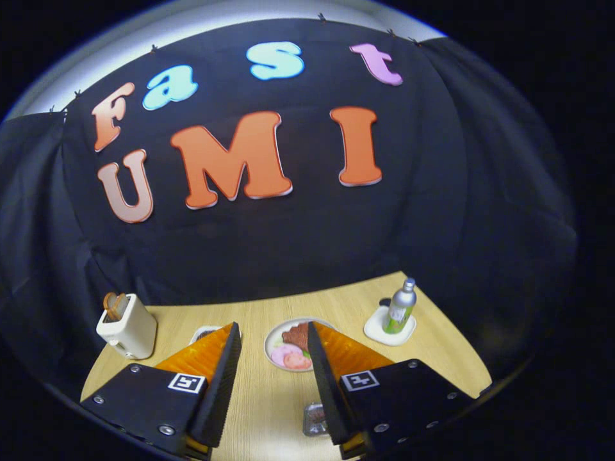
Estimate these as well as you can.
**I need the actual distance from the toaster at x=128, y=324 to the spot at x=352, y=298, not the on-screen one. Use centimetres. Leave out the unit.**
71.8

**Any idea how far the wood table at x=255, y=385 is from the spot at x=119, y=289? Use centimetres. Leave out the unit.**
95.6

**Guess how far the toaster at x=128, y=324 is from the lens. Use centimetres. Leave out the unit.**
36.1

**What's the depth of the wood table at x=255, y=385 in this frame? Use centimetres. Leave out the unit.**
36.0

**Please determine how far apart the spot at x=335, y=115 and the spot at x=243, y=354 are. Use centimetres. Leave out the unit.**
86.5

**What's the camera's distance to the spot at x=132, y=114? Use centimetres. Leave out the unit.**
46.1

